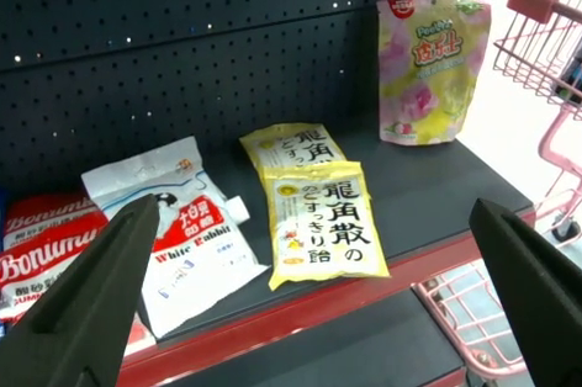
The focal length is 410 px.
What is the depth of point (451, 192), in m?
0.55
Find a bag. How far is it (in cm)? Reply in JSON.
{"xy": [433, 35], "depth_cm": 54.9}
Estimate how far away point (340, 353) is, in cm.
80.1
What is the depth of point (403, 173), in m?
0.58
